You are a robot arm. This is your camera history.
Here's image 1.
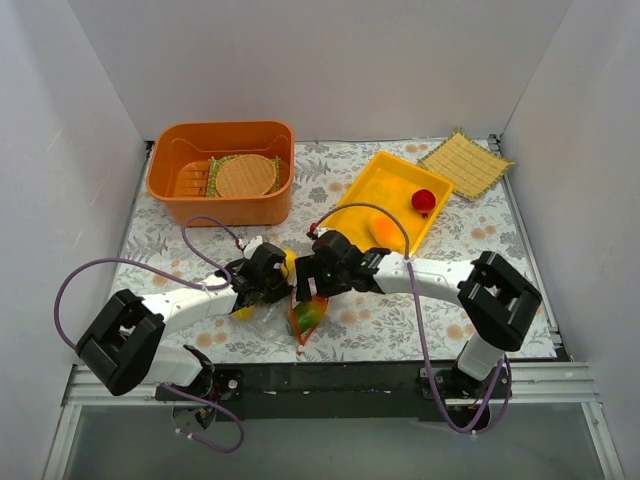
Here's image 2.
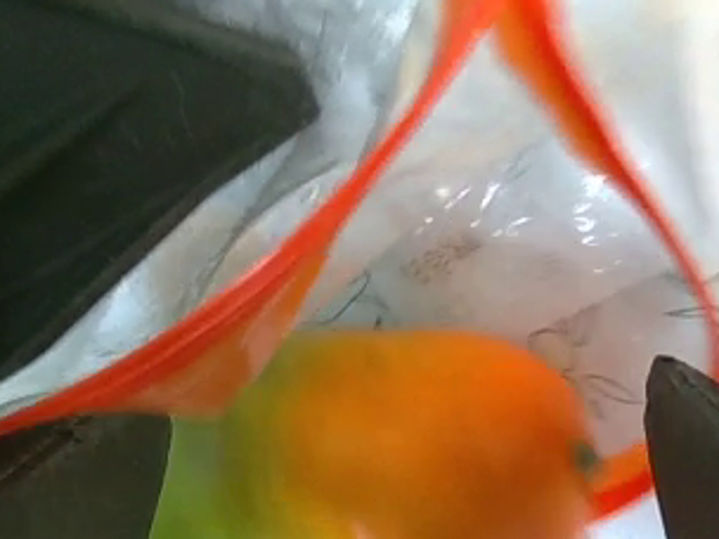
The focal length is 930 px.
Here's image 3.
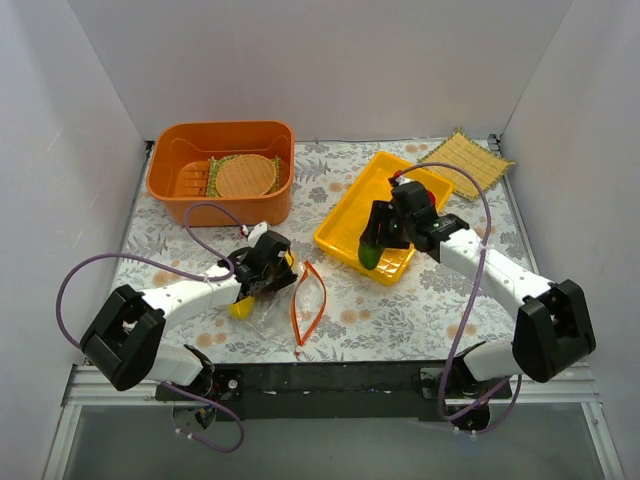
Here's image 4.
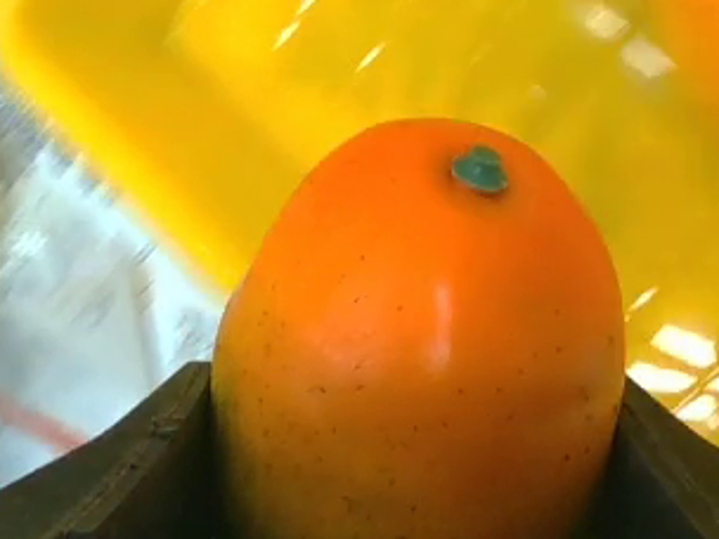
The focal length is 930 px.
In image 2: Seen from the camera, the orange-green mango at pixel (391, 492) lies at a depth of 145mm.
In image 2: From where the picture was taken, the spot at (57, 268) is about 139mm away.
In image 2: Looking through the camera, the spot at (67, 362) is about 241mm away.
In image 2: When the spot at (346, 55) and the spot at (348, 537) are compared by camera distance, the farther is the spot at (346, 55).
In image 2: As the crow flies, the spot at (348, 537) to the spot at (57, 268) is 60mm.
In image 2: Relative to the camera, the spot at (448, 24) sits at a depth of 166mm.
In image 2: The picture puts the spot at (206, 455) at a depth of 160mm.
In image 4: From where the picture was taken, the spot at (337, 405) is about 101mm away.
